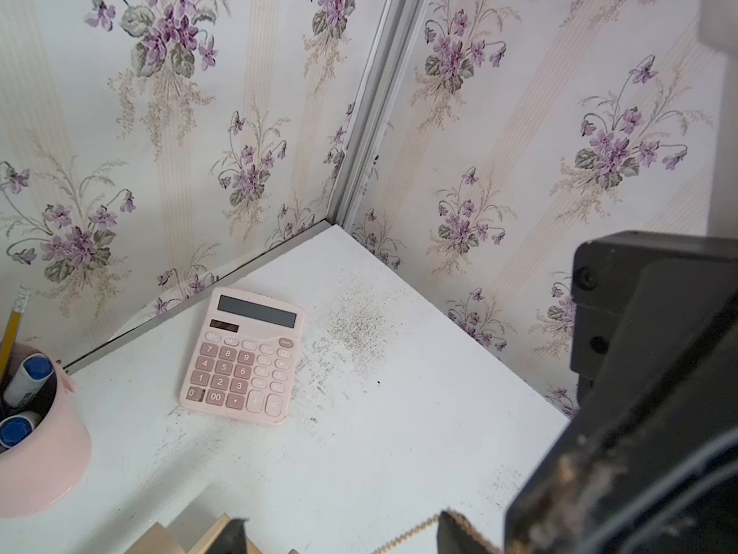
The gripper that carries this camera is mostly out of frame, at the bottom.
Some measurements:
Measured against the pink cup and the pink calculator, the gripper tips sit closer to the pink cup.
